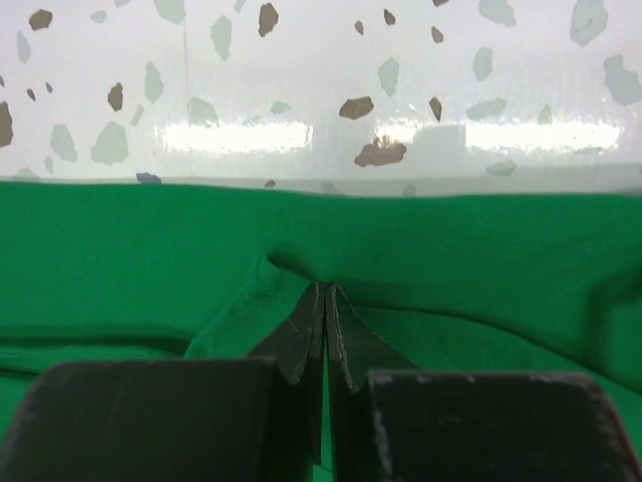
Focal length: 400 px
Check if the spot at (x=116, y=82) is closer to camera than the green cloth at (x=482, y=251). no
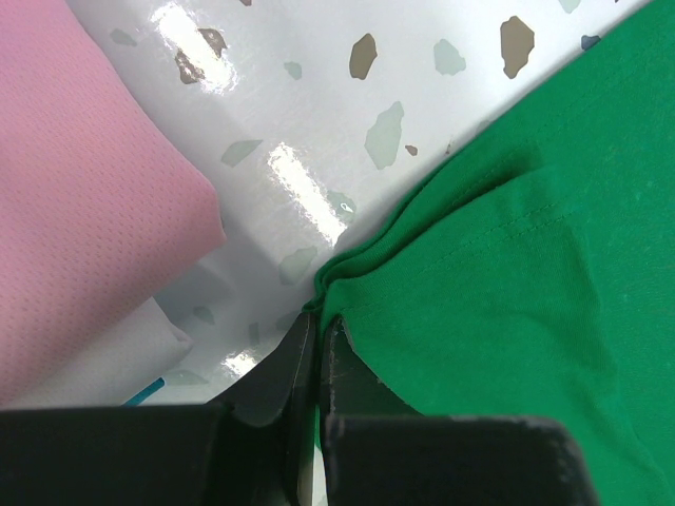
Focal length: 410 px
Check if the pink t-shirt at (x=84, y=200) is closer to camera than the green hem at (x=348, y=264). yes
